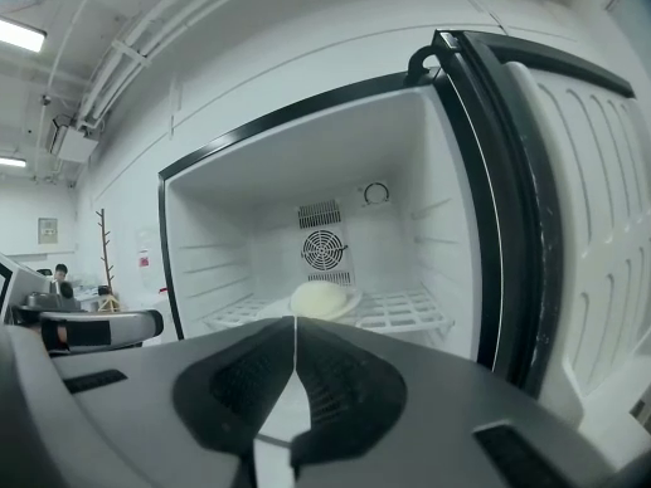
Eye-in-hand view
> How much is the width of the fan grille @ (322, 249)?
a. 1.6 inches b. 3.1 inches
b
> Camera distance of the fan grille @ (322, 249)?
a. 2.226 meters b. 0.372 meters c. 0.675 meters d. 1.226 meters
b
